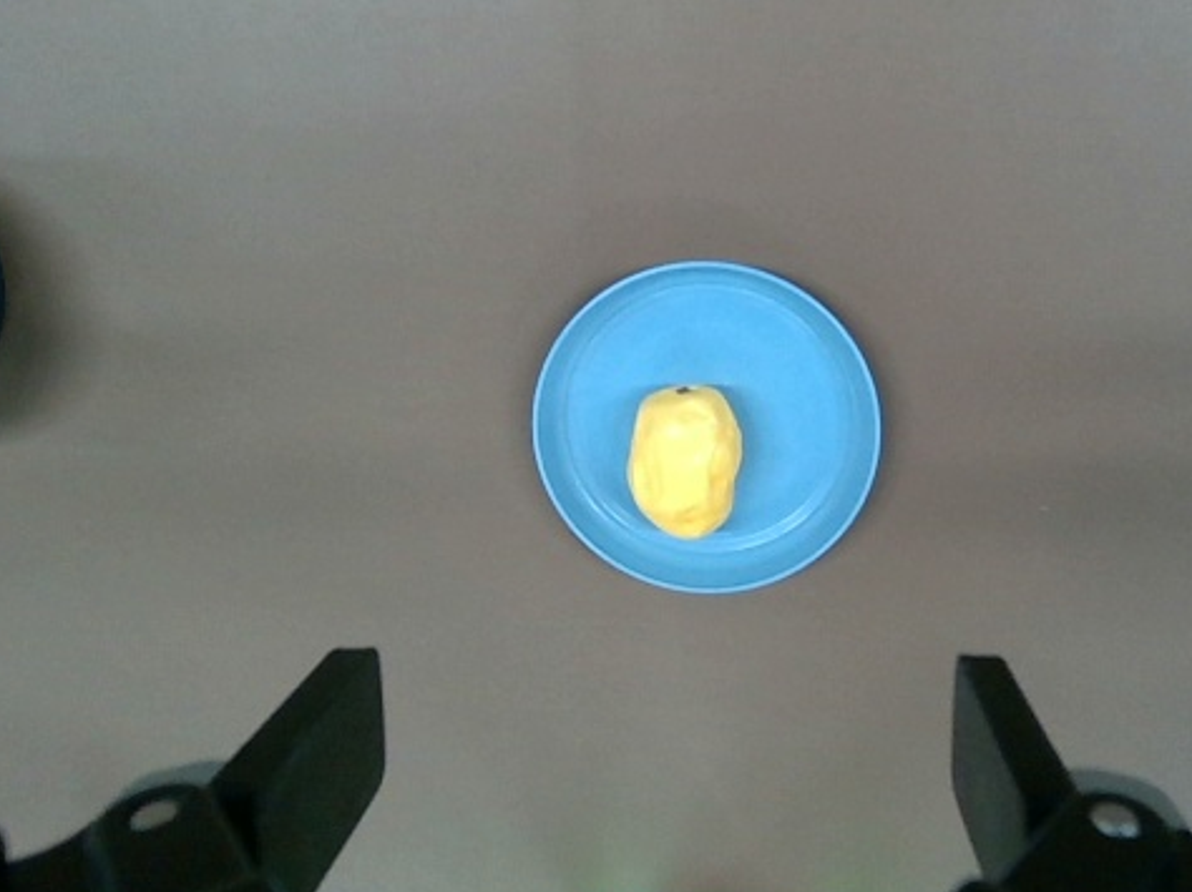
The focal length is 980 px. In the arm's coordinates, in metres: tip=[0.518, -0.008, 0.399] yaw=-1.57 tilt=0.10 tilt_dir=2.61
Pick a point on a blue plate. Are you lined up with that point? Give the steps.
Blue plate: at (720, 325)
Going straight down, the gripper lands at: (749, 287)
Error right in the image ≈ -0.017 m
Error up in the image ≈ -0.022 m
Image right, in the arm's axes = (cos(yaw), sin(yaw)) = (cos(-1.57), sin(-1.57)) = (0.001, -1.000)
Image up, in the arm's axes = (-sin(yaw), cos(yaw)) = (1.000, 0.001)
Move = error right × image right + error up × image up = -0.017 × (0.001, -1.000) + (-0.022) × (1.000, 0.001) = (-0.022, 0.017) m
Target = tip + move = (0.518, -0.008) + (-0.022, 0.017) = (0.496, 0.009) m
Distance to move = √((-0.022)² + 0.017²) = 0.028 m
Lined up (within 0.02 m)? 0.028 ≥ 0.02, so no
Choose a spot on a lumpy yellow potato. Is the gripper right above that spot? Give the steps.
Lumpy yellow potato: at (687, 430)
Going straight down, the gripper lands at: (749, 287)
Error right in the image ≈ -0.033 m
Error up in the image ≈ -0.070 m
Image right, in the arm's axes = (cos(yaw), sin(yaw)) = (cos(-1.57), sin(-1.57)) = (0.001, -1.000)
Image up, in the arm's axes = (-sin(yaw), cos(yaw)) = (1.000, 0.001)
Move = error right × image right + error up × image up = -0.033 × (0.001, -1.000) + (-0.070) × (1.000, 0.001) = (-0.070, 0.033) m
Target = tip + move = (0.518, -0.008) + (-0.070, 0.033) = (0.448, 0.025) m
Distance to move = √((-0.070)² + 0.033²) = 0.077 m
Lined up (within 0.02 m)? 0.077 ≥ 0.02, so no
